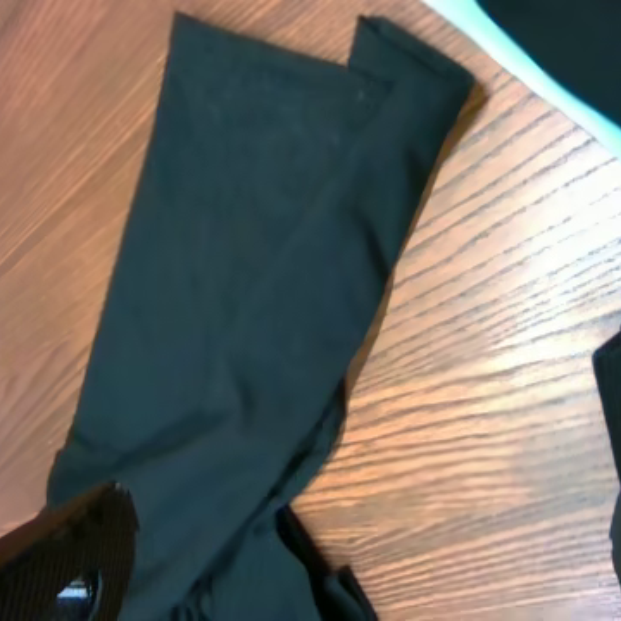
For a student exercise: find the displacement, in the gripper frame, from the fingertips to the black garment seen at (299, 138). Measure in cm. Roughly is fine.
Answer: Left: 4 centimeters, up: 3 centimeters and forward: 24 centimeters.
